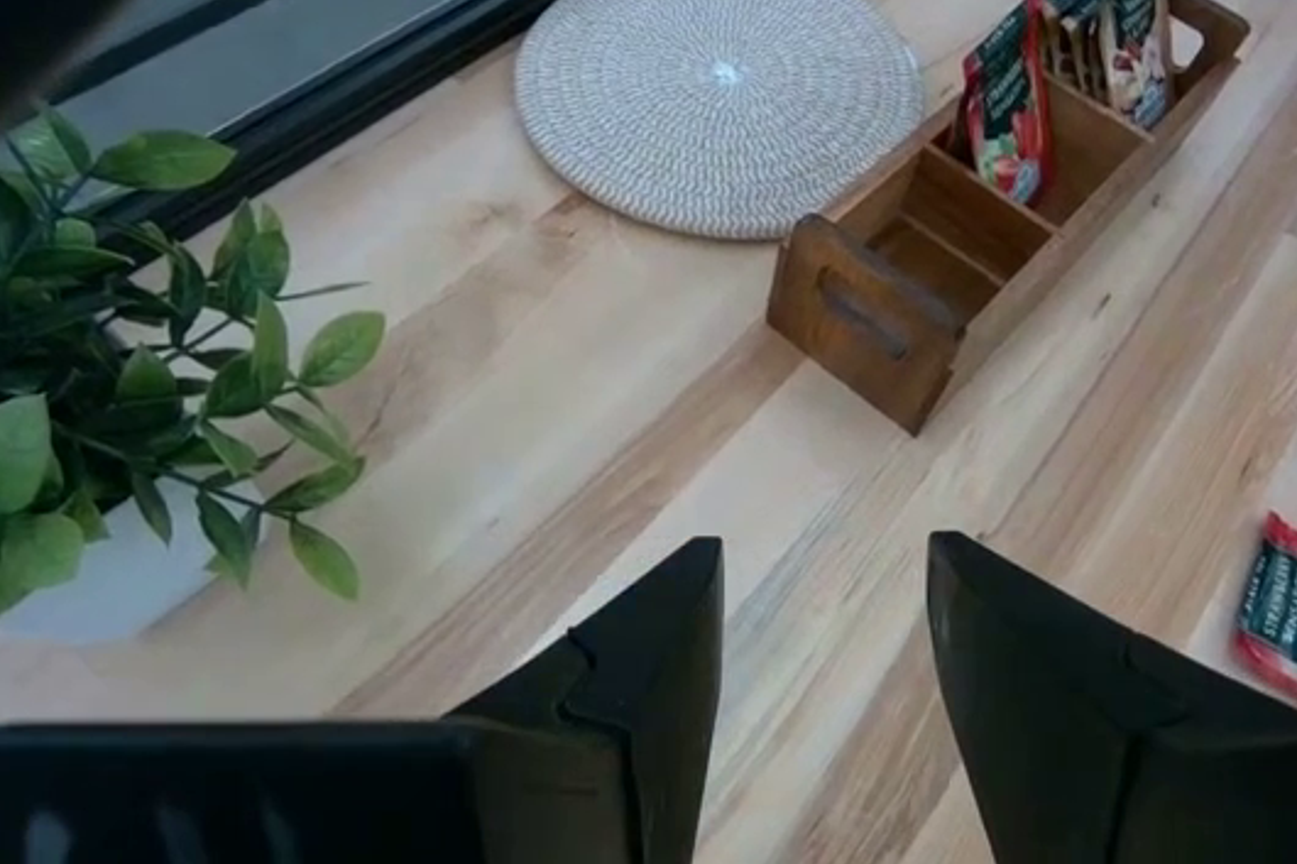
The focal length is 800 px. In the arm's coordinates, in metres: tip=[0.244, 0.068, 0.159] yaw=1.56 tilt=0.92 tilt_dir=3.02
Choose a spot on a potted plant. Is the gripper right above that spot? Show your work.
Potted plant: at (118, 356)
Spot straight below the gripper: (718, 775)
Offset right in the image: about -0.162 m
Offset up in the image: about 0.078 m
Image right, in the arm's axes = (cos(yaw), sin(yaw)) = (cos(1.56), sin(1.56)) = (0.011, 1.000)
Image up, in the arm's axes = (-sin(yaw), cos(yaw)) = (-1.000, 0.011)
Move = offset right * image right + offset up * image up = -0.162 * (0.011, 1.000) + 0.078 * (-1.000, 0.011) = (-0.080, -0.161) m
Target = tip + move = (0.244, 0.068) + (-0.080, -0.161) = (0.164, -0.093) m
Distance to move = sqrt((-0.080)^2 + (-0.161)^2) = 0.180 m
Lined up (within 0.02 m)? 0.180 >= 0.02, so no
